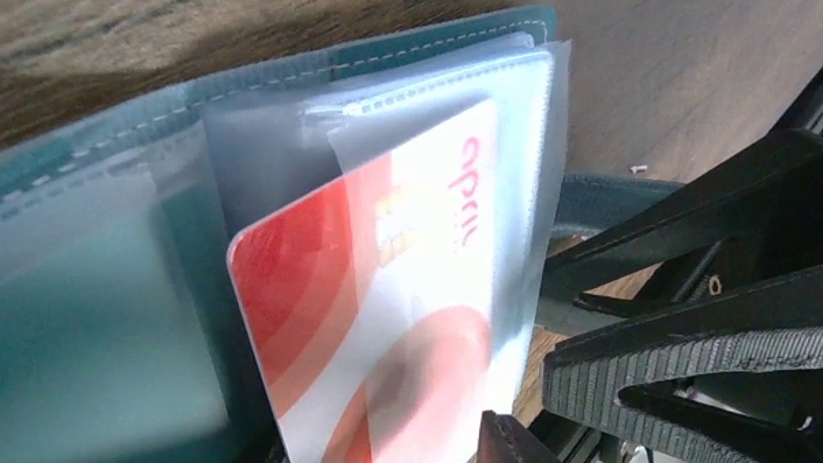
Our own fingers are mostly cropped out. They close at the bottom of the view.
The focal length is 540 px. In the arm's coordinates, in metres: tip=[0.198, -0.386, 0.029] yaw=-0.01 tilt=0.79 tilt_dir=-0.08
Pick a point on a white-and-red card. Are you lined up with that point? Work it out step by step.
White-and-red card: at (386, 316)
Where the gripper would land if it went straight down: (389, 442)
Gap right in the picture ≈ 0.000 m
Gap up in the picture ≈ 0.027 m
Picture right, in the arm's axes = (cos(yaw), sin(yaw)) = (cos(-0.01), sin(-0.01)) = (1.000, -0.010)
Picture up, in the arm's axes = (-sin(yaw), cos(yaw)) = (0.010, 1.000)
Move = gap right × picture right + gap up × picture up = 0.000 × (1.000, -0.010) + 0.027 × (0.010, 1.000) = (0.000, 0.027) m
New position = tip + move = (0.198, -0.386) + (0.000, 0.027) = (0.198, -0.359) m
Distance to move = √(0.000² + 0.027²) = 0.027 m
Lined up (within 0.02 m)? 0.027 ≥ 0.02, so no
